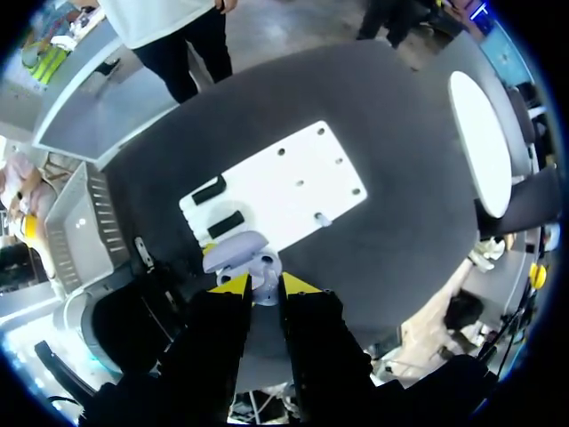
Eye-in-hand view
1. Would the point at (119,253) be more than 100 mm from the camera in this shot?
A. No
B. Yes
B.
2. Let me check the distance from the point at (308,93) to the point at (350,305).
A. 418 mm
B. 1043 mm
C. 265 mm
D. 660 mm
A.
3. How far is the point at (248,364) from where the picture was taken?
A. 307 mm
B. 157 mm
A.
4. How far is the point at (211,173) from me, looking through this camera?
A. 309 mm
B. 157 mm
A.
5. For the log: distance between the point at (248,364) and the point at (380,100)?
A. 1408 mm
B. 3073 mm
C. 645 mm
D. 296 mm
C.
6. Where along the depth axis is the point at (308,93), counting from the camera?
A. 144 mm
B. 311 mm
B.
